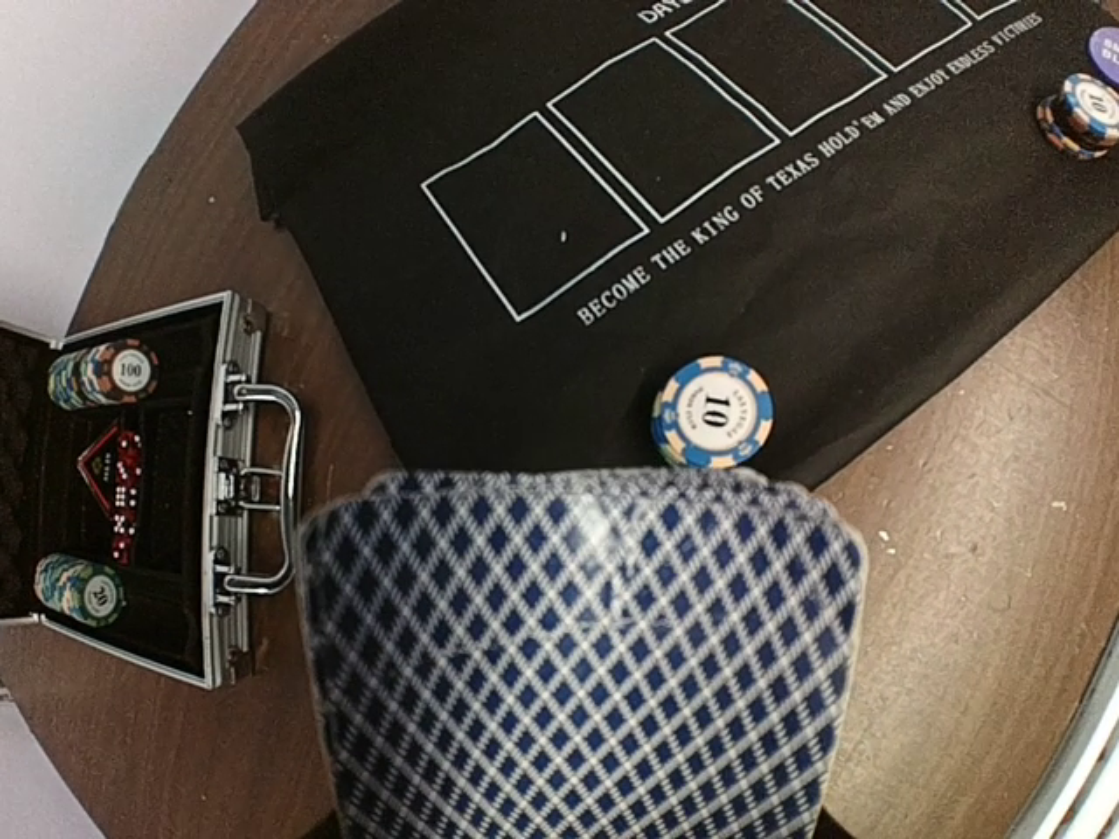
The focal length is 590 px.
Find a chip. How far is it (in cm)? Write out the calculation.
Location: (712, 411)
Edges: (654, 412), (771, 412)
Apparent size = 771 − 654 = 117 px
Physical size ≈ 4.2 cm
Distance = focal length × physical size / apparent size = 590 × 4.2 / 117 = 21.2 cm
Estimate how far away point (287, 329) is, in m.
0.291
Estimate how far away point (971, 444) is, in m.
0.202
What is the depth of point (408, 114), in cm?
28.6
